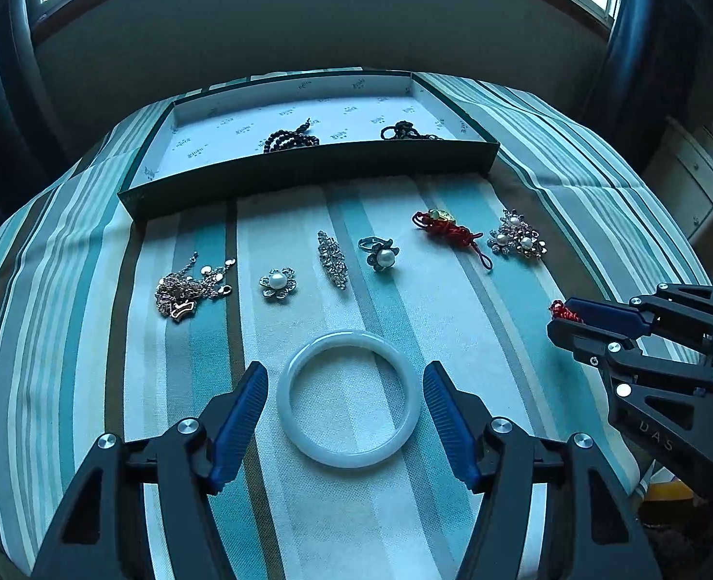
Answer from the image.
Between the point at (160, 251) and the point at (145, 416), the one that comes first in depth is the point at (145, 416).
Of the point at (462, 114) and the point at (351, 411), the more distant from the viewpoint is the point at (462, 114).
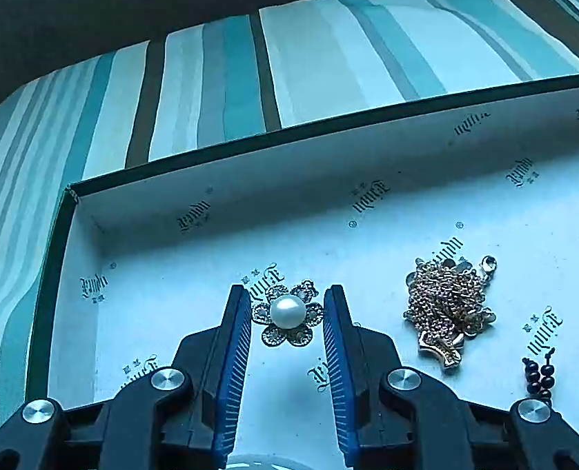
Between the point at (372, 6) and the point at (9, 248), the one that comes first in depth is the point at (9, 248).
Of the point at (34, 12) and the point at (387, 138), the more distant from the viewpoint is the point at (34, 12).
